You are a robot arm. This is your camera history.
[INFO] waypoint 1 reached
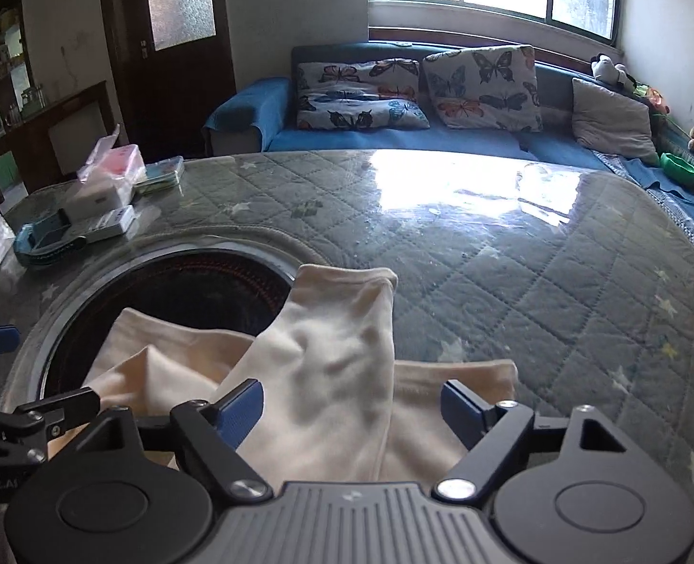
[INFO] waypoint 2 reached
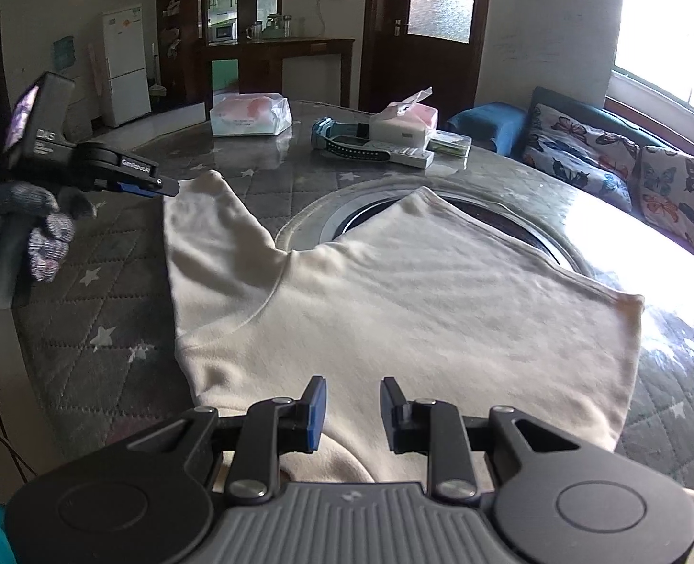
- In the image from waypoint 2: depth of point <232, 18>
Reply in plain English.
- The depth at point <232, 18> is 347 cm.
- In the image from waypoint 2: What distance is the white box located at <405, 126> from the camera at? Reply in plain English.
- Measured from the camera, the white box located at <405, 126> is 48 cm away.
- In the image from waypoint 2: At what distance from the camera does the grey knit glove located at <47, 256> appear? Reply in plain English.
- The grey knit glove located at <47, 256> has a depth from the camera of 20 cm.
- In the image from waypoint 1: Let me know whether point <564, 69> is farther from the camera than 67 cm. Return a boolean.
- True
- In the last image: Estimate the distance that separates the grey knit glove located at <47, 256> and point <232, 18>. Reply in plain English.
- Point <232, 18> lies at a distance from the grey knit glove located at <47, 256> of about 486 cm.
